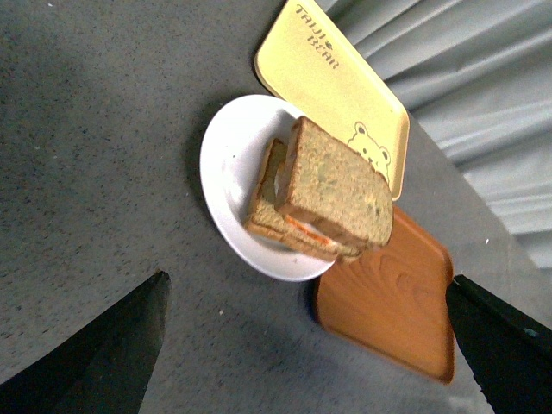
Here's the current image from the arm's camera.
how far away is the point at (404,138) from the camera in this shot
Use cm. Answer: about 60.7 cm
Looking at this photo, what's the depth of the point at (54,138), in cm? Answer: about 25.0 cm
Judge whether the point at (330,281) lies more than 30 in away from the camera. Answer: no
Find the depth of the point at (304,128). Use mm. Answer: about 341 mm
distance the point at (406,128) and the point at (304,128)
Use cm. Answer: about 35.1 cm
